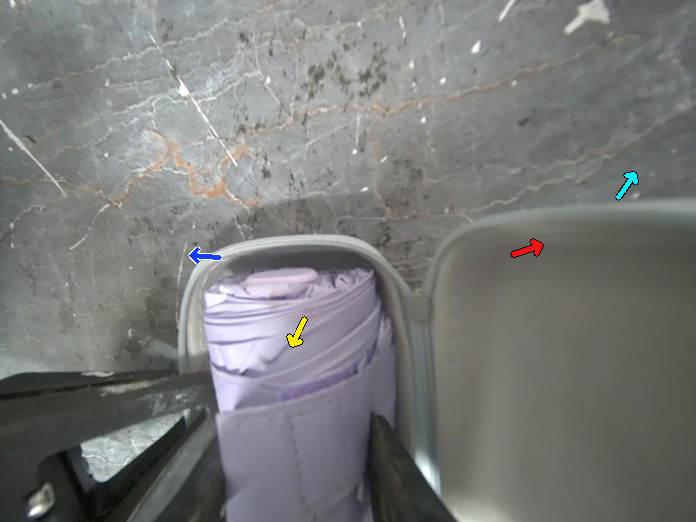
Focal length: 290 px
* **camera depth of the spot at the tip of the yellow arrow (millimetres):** 74
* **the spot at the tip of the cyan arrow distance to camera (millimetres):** 104
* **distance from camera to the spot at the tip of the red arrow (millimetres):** 108
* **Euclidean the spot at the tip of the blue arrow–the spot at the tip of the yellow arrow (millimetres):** 74
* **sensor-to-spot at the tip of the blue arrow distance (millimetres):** 120
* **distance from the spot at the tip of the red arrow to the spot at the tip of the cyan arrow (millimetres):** 32
